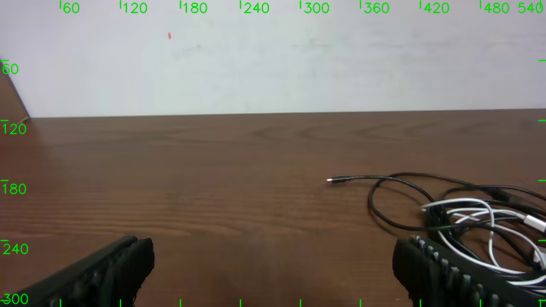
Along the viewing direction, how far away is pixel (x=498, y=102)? Approx. 0.608m
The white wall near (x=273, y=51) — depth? Approx. 0.550m
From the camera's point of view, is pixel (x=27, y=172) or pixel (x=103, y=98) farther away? Pixel (x=103, y=98)
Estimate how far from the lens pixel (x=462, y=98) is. Approx. 0.601m
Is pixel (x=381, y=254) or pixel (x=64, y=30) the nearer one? Pixel (x=381, y=254)
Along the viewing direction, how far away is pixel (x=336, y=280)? Approx. 0.269m
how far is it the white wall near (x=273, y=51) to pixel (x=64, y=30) Approx. 0.408m
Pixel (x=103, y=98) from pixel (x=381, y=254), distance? Approx. 0.619m
